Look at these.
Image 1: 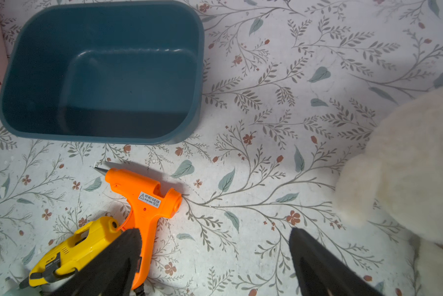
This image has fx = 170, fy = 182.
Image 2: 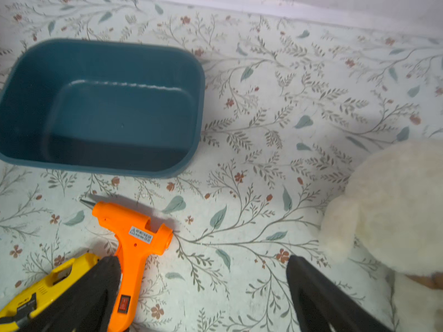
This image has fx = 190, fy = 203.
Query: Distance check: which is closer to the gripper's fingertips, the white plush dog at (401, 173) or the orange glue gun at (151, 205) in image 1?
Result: The orange glue gun
